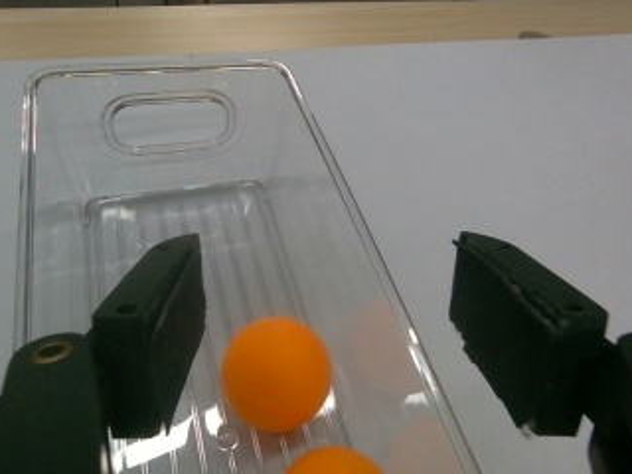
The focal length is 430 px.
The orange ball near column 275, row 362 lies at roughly 0.14 metres from the camera.
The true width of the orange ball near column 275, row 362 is 0.04 metres.
